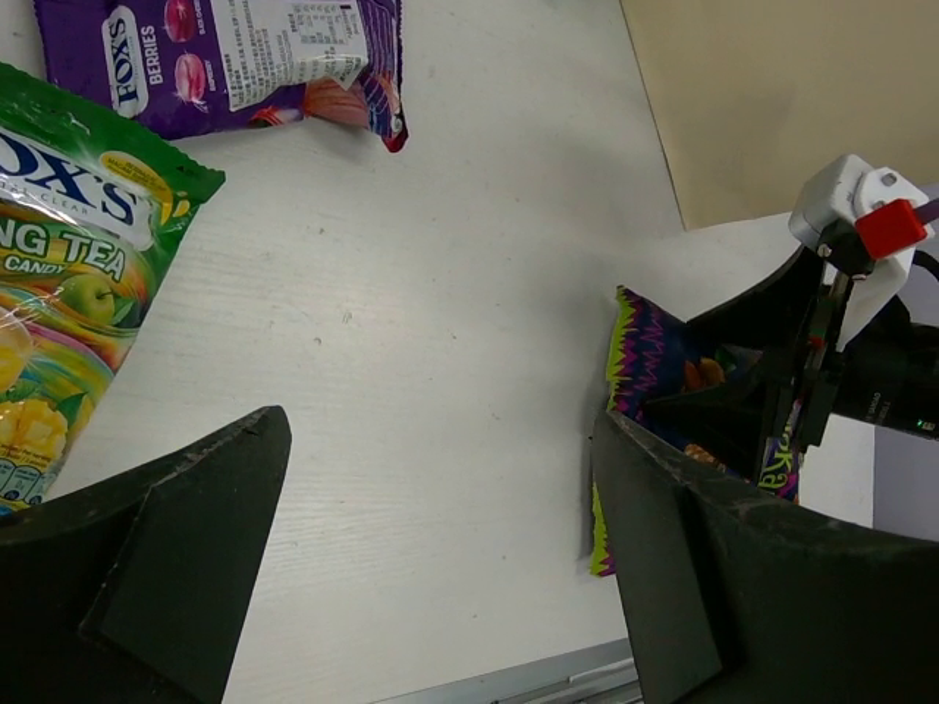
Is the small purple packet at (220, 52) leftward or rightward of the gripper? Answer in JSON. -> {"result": "left"}
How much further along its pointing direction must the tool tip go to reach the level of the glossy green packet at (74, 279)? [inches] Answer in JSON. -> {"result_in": 2.6}
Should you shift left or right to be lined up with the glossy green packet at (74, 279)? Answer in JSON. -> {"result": "left"}
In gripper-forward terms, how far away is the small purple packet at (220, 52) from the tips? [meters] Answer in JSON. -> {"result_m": 0.155}
